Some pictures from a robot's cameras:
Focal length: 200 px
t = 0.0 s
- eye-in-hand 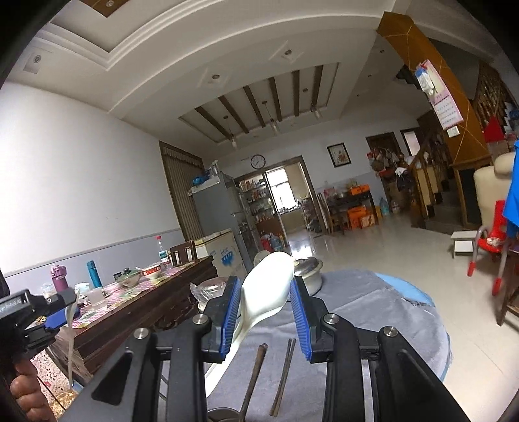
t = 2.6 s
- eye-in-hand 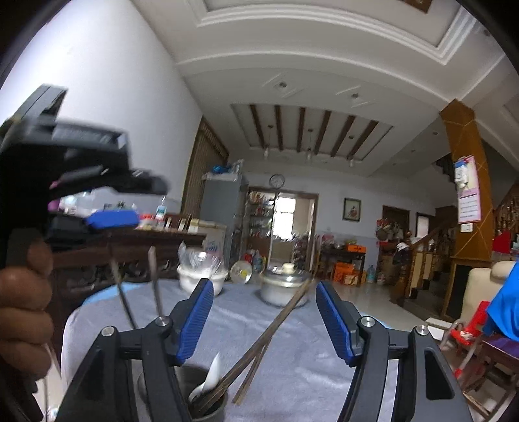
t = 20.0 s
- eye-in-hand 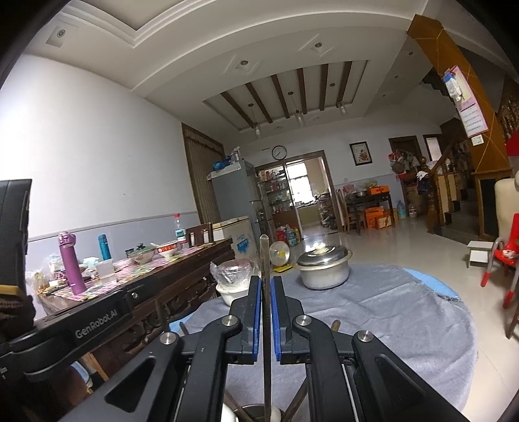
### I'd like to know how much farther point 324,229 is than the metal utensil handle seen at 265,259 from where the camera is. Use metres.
Around 4.82 meters

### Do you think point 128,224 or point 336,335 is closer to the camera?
Point 336,335

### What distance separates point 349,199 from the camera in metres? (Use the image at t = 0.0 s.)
Around 3.91 meters

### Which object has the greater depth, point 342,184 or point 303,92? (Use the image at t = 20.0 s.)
Point 342,184

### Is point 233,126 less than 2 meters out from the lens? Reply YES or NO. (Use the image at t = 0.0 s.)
NO

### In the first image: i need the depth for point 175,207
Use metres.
Around 2.73 meters

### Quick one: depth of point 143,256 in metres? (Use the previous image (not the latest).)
Around 0.63 meters

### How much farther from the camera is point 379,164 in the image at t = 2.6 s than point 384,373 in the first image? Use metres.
3.71 meters

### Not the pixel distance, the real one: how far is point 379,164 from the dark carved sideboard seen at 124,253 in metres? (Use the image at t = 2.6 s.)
Around 4.71 meters

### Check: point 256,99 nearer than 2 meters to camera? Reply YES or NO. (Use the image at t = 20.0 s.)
NO

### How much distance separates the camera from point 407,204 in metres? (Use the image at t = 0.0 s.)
Around 3.68 meters

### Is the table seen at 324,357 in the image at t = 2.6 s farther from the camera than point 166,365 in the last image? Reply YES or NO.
YES

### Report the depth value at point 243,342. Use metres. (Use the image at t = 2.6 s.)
Around 0.37 meters

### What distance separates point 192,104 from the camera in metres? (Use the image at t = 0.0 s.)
Around 2.26 meters

